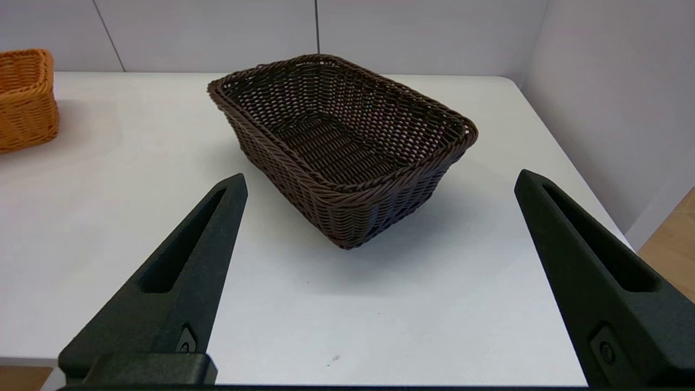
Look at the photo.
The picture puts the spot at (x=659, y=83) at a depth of fourteen inches.
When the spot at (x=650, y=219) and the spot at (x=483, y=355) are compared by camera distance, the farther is the spot at (x=650, y=219).
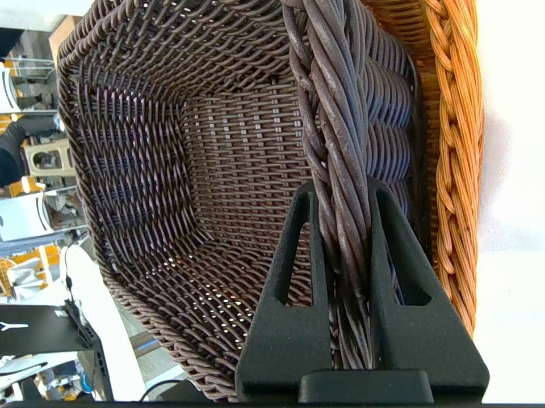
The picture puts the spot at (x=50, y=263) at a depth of two hundred ten inches.
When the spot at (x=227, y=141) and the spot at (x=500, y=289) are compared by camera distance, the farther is the spot at (x=227, y=141).
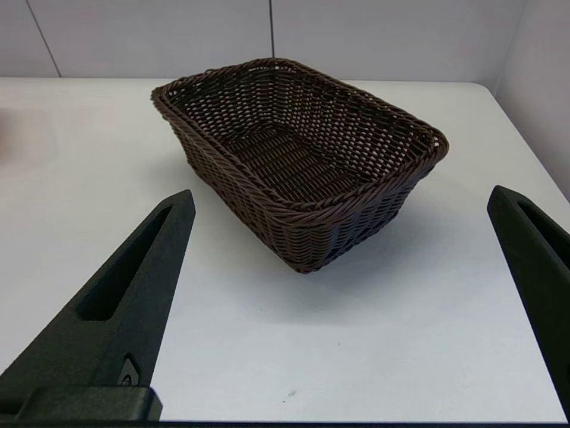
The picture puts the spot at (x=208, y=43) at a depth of twenty-five inches.
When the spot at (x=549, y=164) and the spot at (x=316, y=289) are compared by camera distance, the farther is the spot at (x=549, y=164).
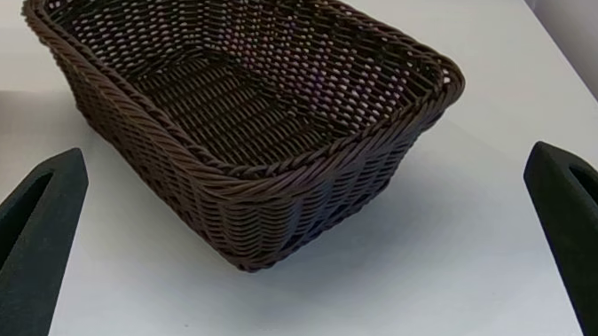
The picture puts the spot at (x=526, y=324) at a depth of twelve inches.
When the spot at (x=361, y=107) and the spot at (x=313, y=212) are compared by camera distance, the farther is the spot at (x=361, y=107).
